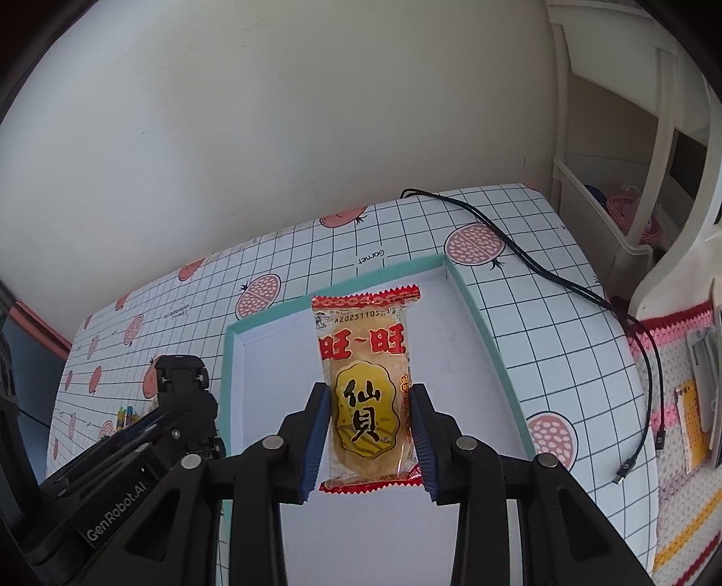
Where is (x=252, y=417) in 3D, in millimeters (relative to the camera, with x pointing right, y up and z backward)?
(-101, -98, -229)

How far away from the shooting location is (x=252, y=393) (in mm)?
242

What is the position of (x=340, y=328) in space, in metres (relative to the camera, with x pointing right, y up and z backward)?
(-0.009, -0.008, -0.118)

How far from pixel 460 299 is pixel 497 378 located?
0.079m

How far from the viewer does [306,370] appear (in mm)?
242

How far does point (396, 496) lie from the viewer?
0.544ft

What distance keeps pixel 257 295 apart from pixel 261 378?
0.109 metres

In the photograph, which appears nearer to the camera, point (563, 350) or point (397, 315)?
point (397, 315)

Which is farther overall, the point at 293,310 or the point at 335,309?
the point at 293,310

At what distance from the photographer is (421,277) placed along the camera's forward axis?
0.825 feet

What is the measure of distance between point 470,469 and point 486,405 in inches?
5.15

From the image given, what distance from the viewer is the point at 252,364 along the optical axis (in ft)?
0.841

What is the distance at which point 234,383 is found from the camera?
9.50 inches

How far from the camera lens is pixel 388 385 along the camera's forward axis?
109mm

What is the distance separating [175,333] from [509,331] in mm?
368

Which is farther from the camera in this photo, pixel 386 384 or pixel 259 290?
pixel 259 290

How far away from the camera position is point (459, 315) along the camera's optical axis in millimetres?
222
